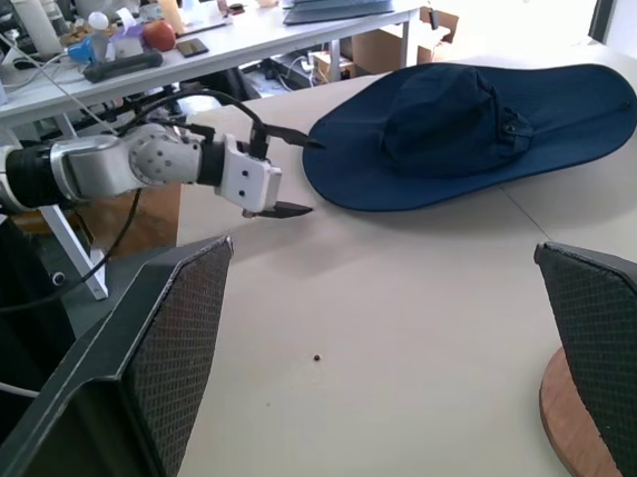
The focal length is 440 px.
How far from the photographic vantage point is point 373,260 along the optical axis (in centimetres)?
44.3

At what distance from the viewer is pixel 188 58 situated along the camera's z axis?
4.215ft

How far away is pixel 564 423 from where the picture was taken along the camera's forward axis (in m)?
0.293

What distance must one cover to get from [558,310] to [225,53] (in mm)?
1366

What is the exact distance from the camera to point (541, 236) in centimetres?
43.7

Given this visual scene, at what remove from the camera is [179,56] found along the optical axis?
4.300ft

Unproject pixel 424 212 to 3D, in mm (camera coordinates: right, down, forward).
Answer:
(119, -29, 487)

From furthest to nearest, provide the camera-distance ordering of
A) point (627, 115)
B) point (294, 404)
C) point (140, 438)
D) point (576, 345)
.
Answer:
point (627, 115), point (294, 404), point (576, 345), point (140, 438)

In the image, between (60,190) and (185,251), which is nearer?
(185,251)

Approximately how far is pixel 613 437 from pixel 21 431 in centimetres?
8.9

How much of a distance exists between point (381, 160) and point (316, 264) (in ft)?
0.619

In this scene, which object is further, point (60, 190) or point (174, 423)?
point (60, 190)

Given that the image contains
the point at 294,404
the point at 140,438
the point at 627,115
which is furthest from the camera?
the point at 627,115

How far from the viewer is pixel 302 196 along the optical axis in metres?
0.537

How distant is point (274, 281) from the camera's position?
1.448 feet

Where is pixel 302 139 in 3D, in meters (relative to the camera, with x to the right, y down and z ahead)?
(-0.017, -0.111, 0.487)

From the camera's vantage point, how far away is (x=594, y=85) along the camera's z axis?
1.739ft

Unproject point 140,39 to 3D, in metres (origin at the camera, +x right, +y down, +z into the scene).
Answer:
(-0.550, -0.620, 1.342)

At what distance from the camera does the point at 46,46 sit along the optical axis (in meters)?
1.419

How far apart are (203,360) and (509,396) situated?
0.978ft

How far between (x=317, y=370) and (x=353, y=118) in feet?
1.339

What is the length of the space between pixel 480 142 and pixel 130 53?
47.37 inches

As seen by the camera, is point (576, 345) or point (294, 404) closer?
point (576, 345)
